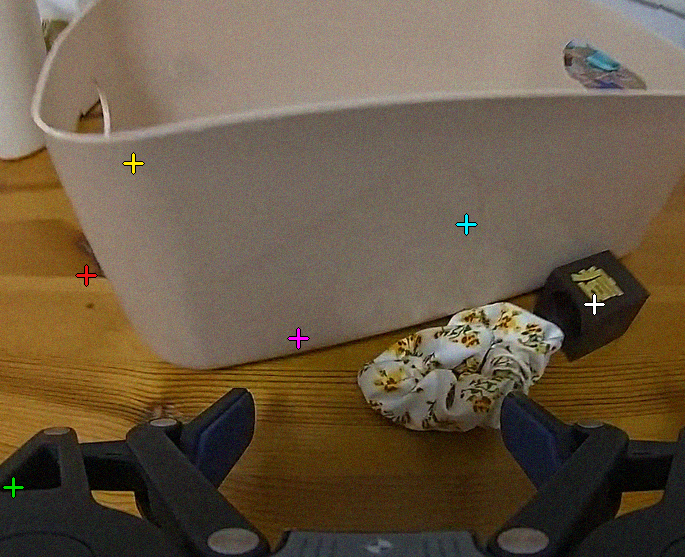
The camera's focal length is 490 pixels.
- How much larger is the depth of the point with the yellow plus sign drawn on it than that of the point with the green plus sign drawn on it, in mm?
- 38 mm
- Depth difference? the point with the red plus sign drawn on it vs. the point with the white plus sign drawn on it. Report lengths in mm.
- 47 mm
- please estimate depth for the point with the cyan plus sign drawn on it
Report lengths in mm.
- 164 mm
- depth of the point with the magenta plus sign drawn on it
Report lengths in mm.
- 190 mm
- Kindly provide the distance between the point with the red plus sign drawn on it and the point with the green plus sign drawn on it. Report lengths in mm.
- 186 mm
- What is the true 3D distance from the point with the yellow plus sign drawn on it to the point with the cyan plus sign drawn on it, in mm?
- 108 mm
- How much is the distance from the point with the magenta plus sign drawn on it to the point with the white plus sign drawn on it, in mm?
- 124 mm
